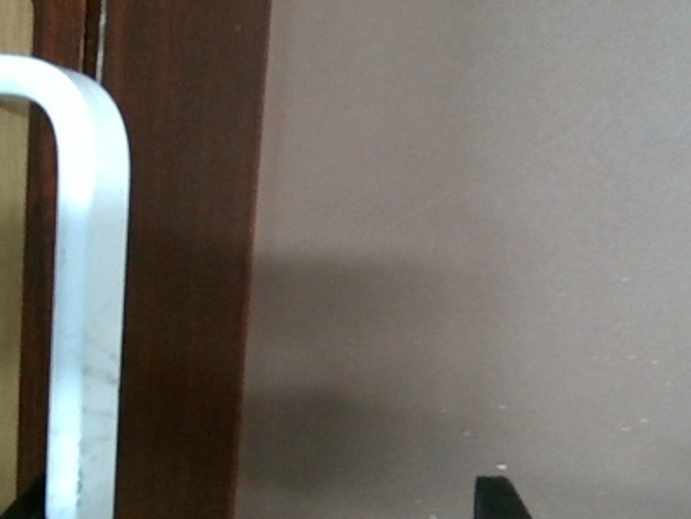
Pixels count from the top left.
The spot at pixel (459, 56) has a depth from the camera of 25.0 cm.
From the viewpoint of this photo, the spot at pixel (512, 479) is 25.5 cm away.
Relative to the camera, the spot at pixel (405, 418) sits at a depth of 26.5 cm.
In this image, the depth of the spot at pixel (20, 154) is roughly 13.7 cm.
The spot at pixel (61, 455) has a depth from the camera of 12.2 cm.
